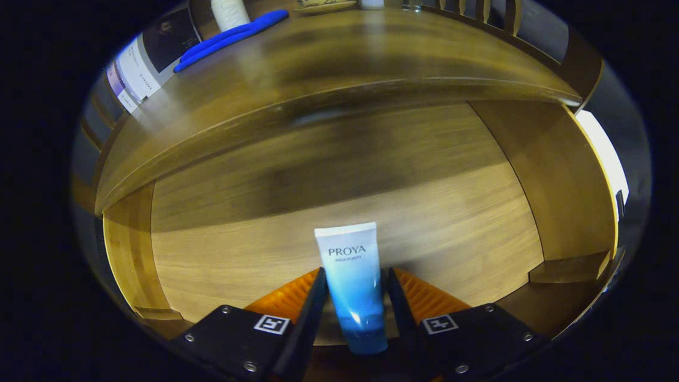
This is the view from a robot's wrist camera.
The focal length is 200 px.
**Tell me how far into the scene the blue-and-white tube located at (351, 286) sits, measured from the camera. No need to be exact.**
That's 107 millimetres.

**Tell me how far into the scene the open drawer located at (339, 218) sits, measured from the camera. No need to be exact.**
That's 158 millimetres.

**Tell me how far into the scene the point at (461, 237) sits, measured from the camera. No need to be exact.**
That's 133 millimetres.

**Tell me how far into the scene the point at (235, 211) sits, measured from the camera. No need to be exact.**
That's 175 millimetres.

